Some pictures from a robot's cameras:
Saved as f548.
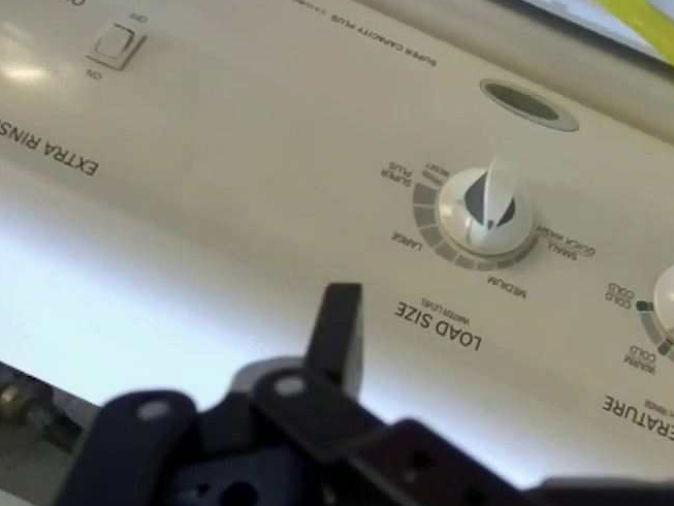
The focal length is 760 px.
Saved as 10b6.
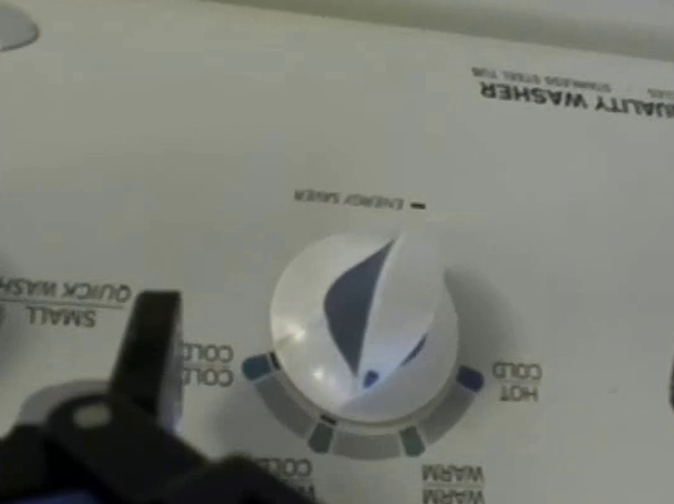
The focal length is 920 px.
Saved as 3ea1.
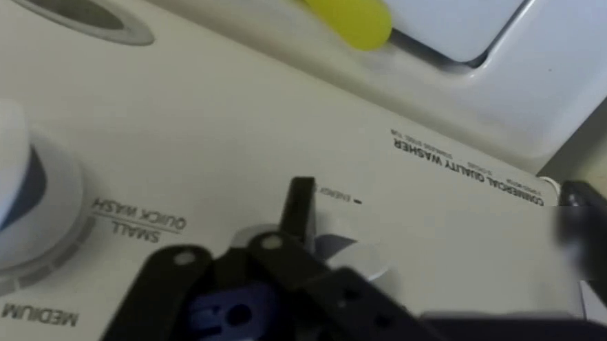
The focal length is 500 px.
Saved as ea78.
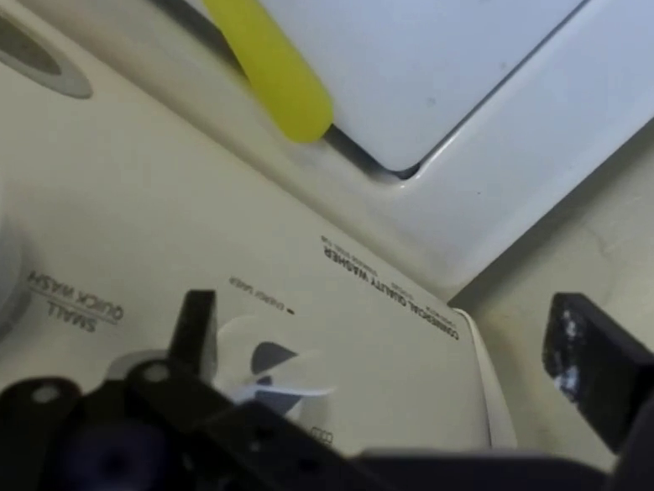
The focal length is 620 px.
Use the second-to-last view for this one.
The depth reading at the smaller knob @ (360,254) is 16.1 centimetres.
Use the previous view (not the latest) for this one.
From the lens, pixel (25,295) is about 12.9 centimetres away.
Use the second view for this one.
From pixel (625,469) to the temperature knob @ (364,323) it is 6.9 centimetres.
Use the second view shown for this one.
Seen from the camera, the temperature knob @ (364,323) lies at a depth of 16.9 centimetres.
